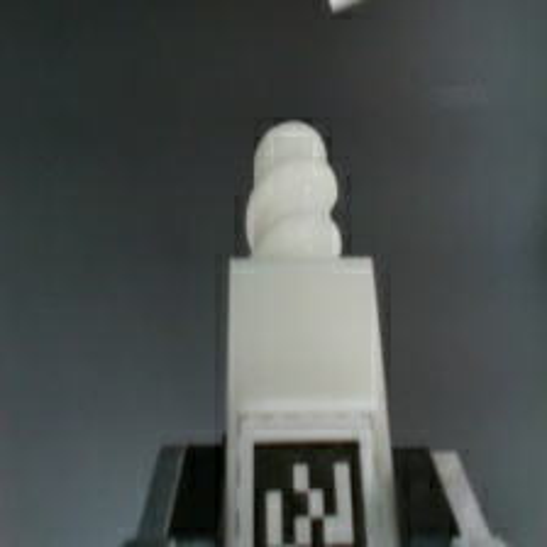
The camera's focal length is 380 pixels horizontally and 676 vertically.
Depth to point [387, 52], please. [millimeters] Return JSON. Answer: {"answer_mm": 165}
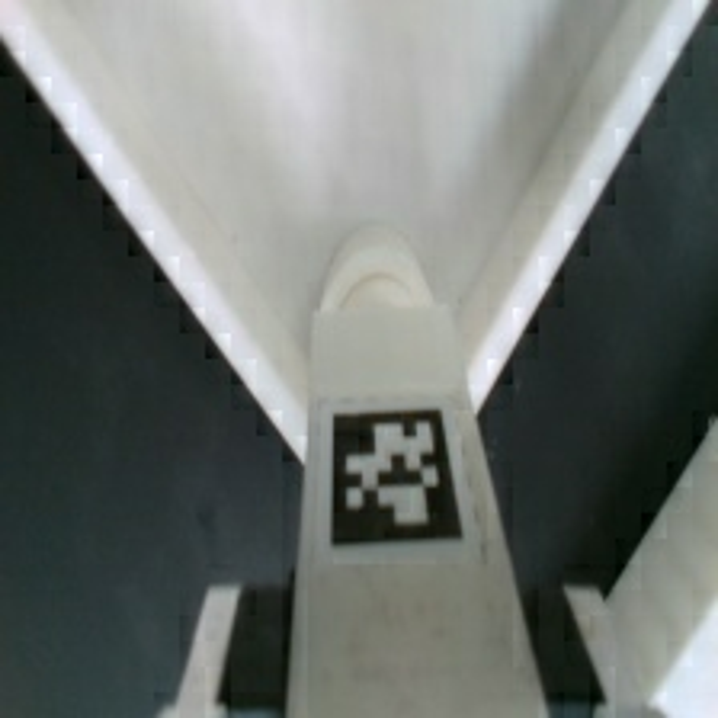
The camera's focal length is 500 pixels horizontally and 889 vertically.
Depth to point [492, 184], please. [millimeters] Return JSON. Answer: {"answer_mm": 153}
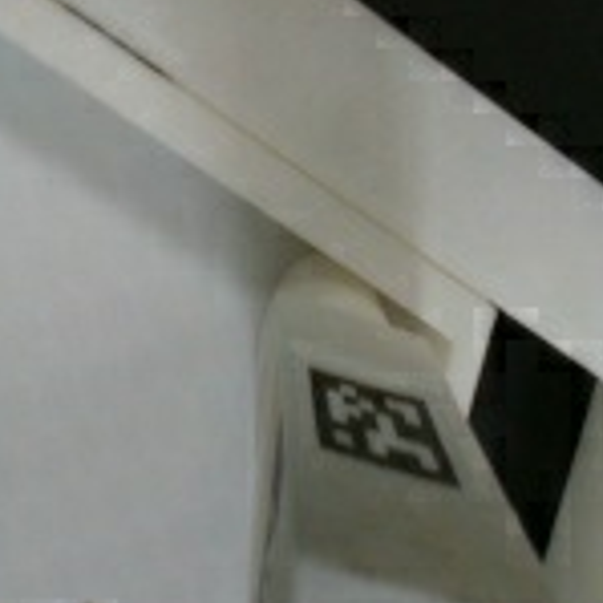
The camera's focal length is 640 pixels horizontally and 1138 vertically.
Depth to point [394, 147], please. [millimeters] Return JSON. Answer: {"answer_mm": 124}
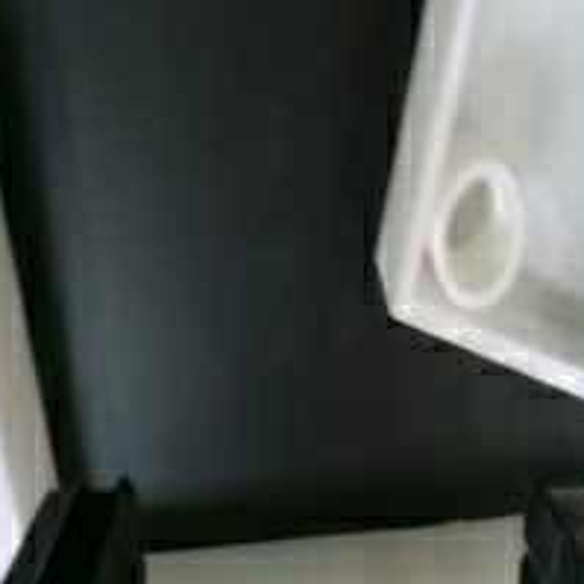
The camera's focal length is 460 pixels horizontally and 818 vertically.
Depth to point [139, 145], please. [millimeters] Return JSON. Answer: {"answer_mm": 187}
